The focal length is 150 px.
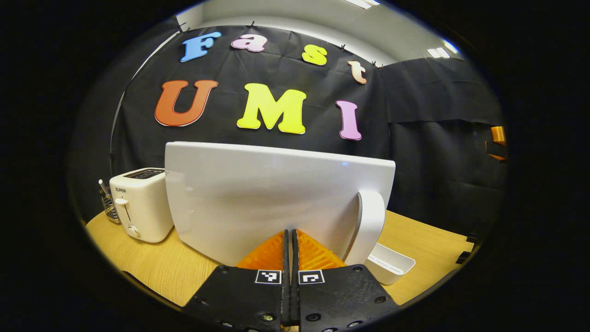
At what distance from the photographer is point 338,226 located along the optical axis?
0.461 ft

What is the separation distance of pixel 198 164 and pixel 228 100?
0.636 meters

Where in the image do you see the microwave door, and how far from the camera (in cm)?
[276,198], 13.7 cm

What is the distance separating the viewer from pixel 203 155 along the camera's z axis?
0.440 ft

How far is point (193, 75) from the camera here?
487 mm

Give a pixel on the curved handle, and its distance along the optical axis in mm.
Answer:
[368, 226], 115 mm

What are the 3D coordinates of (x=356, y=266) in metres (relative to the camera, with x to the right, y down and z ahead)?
(0.038, 0.068, 0.064)

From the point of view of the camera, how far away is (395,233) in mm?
349

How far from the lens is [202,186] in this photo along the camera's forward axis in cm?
13.8

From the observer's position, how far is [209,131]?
584mm

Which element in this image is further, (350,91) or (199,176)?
(350,91)

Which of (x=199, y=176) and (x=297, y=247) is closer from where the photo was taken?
(x=297, y=247)

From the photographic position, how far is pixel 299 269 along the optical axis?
0.075 meters

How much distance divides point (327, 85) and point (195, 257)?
108.1cm

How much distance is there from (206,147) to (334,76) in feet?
3.377

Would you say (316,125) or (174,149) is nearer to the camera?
(174,149)

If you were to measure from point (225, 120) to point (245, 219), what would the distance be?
0.630 metres

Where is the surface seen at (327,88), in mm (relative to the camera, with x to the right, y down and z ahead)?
(210, -574, 787)

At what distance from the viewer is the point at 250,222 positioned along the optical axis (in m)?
0.142
